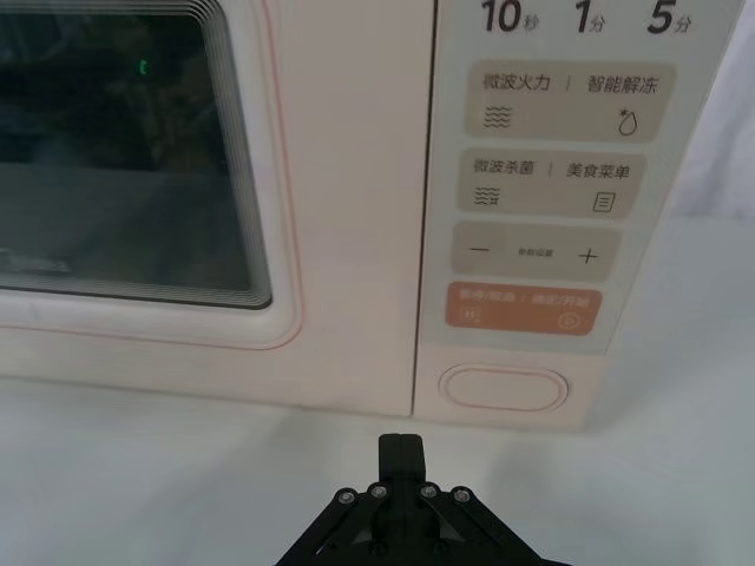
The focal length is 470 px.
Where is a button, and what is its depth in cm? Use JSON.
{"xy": [505, 387], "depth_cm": 21.0}
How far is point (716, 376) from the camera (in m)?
0.274
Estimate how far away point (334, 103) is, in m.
0.146
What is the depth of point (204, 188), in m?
0.174
